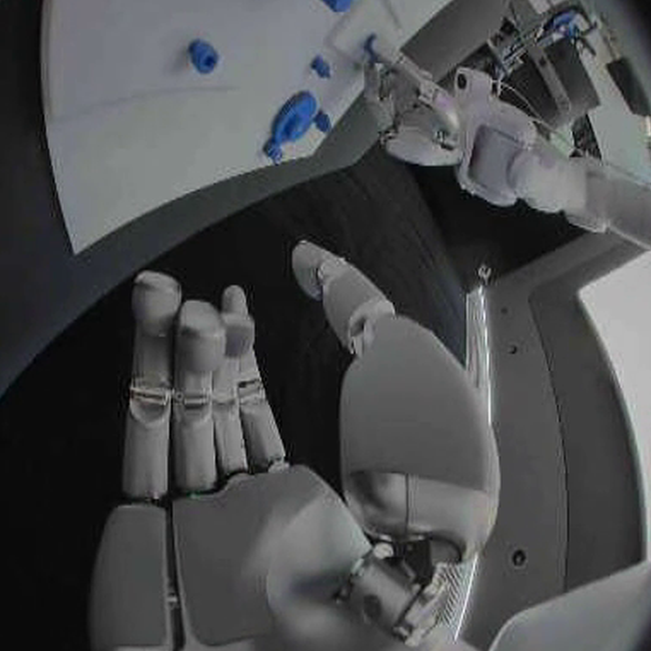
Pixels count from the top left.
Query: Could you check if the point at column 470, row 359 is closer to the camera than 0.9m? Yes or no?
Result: no
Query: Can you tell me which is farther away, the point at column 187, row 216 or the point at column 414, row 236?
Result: I think the point at column 414, row 236.
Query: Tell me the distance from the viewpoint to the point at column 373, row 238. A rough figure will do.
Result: Depth: 1.3m.
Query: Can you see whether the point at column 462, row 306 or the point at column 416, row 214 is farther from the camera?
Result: The point at column 462, row 306 is more distant.
